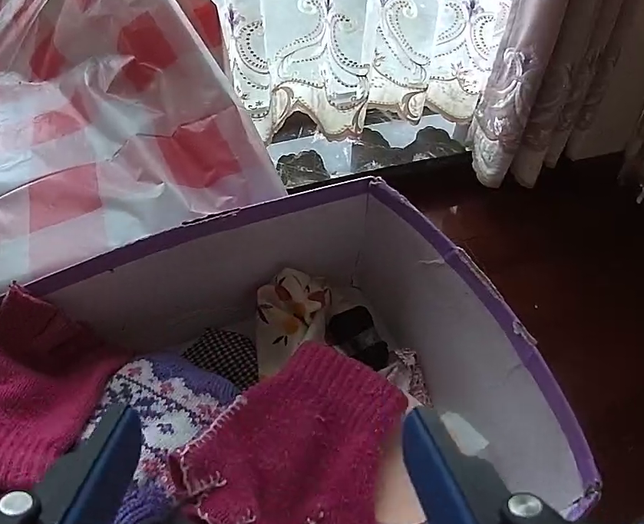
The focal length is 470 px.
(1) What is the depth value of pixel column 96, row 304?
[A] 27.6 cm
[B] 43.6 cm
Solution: [A] 27.6 cm
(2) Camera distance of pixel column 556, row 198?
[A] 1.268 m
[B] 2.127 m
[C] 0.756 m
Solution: [A] 1.268 m
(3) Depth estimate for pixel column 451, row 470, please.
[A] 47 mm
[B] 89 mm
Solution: [B] 89 mm
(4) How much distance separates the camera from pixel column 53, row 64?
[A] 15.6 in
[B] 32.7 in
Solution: [A] 15.6 in
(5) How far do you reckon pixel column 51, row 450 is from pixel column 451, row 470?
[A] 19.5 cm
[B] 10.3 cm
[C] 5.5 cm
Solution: [A] 19.5 cm
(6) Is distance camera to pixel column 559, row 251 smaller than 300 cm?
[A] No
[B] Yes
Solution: [B] Yes
